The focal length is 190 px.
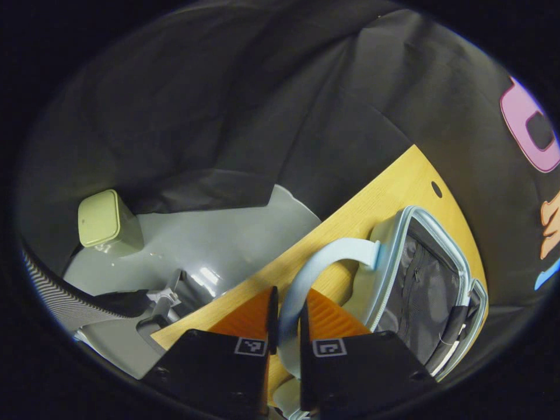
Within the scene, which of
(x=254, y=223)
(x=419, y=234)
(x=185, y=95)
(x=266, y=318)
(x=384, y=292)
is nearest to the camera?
(x=266, y=318)

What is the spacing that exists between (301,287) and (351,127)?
65.3cm

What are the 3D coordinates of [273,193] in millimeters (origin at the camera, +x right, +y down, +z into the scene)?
(-34, -103, 1013)

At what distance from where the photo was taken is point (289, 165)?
92.1cm

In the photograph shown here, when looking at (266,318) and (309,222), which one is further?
(309,222)

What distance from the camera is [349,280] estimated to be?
171mm

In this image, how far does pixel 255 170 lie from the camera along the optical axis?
0.744m

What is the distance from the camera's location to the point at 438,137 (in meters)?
0.373

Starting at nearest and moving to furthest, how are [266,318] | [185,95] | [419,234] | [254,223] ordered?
1. [266,318]
2. [419,234]
3. [185,95]
4. [254,223]

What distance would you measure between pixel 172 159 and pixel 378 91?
0.685m

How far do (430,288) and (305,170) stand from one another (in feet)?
2.587

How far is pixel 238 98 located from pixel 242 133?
15.0 centimetres

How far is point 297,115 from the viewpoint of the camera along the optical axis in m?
0.552

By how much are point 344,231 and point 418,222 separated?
0.092 meters

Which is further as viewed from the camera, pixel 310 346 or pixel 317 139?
pixel 317 139

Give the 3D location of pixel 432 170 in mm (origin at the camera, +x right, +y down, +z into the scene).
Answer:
(483, -150, 436)

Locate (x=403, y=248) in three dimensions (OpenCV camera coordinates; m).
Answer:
(0.142, 0.050, 0.176)

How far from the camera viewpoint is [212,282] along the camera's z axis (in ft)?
2.222

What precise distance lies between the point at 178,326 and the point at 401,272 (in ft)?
0.734

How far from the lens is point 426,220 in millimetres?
169

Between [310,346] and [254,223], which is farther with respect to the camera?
[254,223]

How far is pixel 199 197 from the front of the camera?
0.735 metres

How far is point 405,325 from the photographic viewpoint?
134mm
